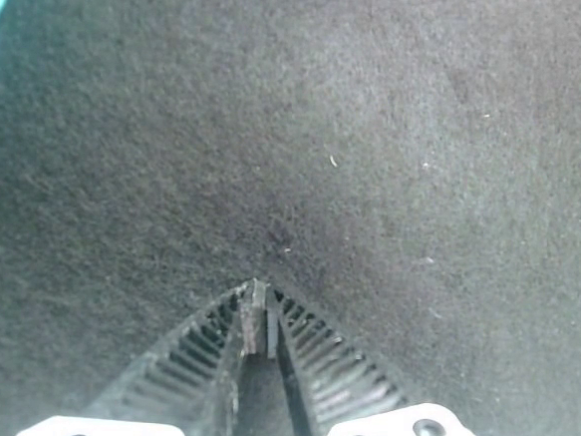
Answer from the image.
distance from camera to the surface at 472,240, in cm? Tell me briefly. Seen from the camera, the surface at 472,240 lies at a depth of 13 centimeters.
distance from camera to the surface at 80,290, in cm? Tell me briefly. Seen from the camera, the surface at 80,290 lies at a depth of 11 centimeters.
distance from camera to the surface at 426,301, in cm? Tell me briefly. Seen from the camera, the surface at 426,301 lies at a depth of 12 centimeters.
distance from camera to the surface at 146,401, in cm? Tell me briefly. Seen from the camera, the surface at 146,401 lies at a depth of 8 centimeters.
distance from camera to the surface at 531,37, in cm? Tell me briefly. Seen from the camera, the surface at 531,37 lies at a depth of 13 centimeters.
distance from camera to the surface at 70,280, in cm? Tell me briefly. Seen from the camera, the surface at 70,280 lies at a depth of 11 centimeters.
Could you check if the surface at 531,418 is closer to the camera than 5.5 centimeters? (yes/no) No.
